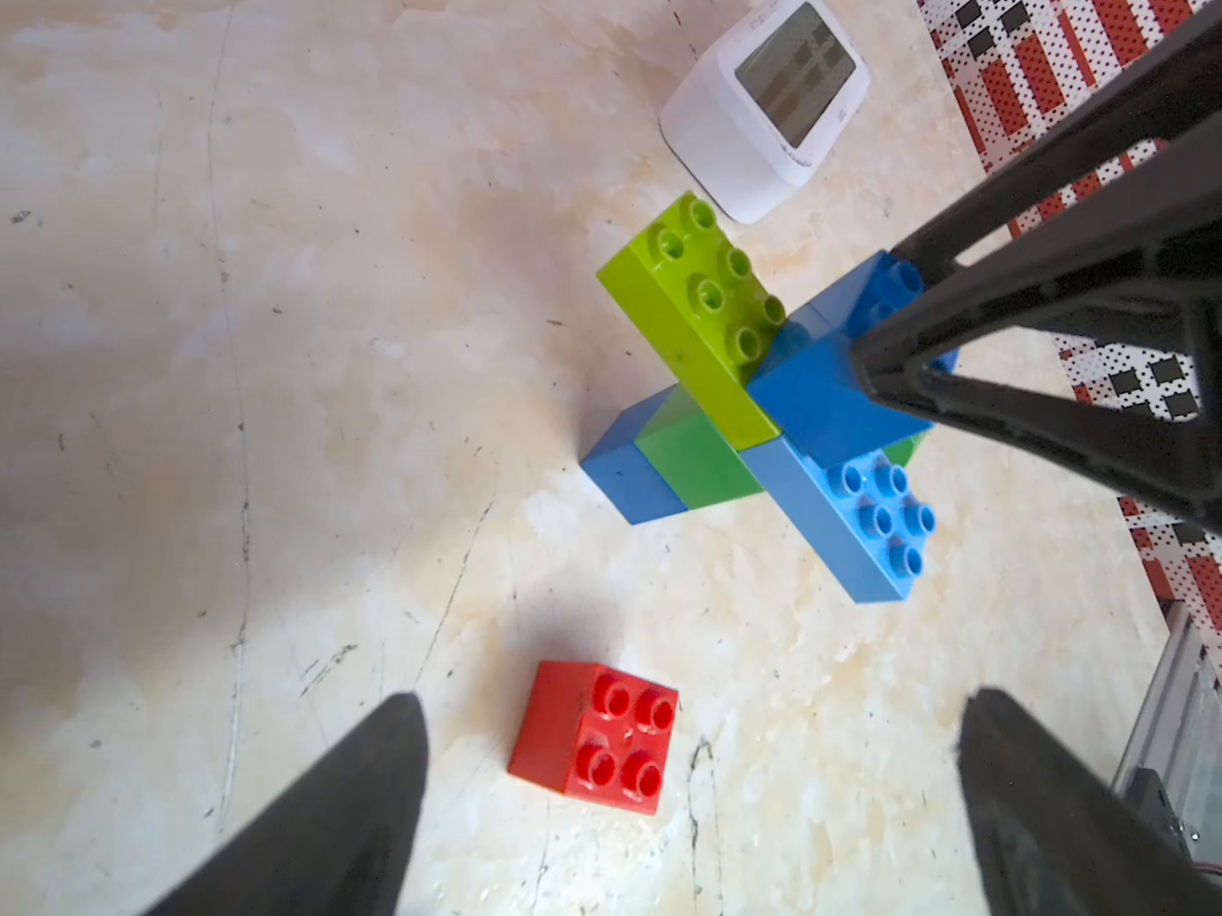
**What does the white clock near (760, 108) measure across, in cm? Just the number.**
7.3

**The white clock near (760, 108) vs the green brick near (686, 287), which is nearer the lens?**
green brick

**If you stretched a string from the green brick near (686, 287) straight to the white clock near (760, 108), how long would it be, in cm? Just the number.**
17.0

